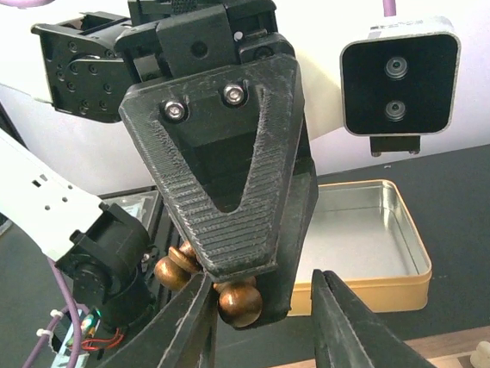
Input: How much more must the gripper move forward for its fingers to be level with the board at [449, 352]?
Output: 13.7 cm.
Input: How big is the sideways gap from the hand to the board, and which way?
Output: Right 17.5 cm.
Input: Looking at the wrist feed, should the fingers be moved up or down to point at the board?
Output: Down.
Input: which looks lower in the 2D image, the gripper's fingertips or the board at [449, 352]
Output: The board at [449, 352].
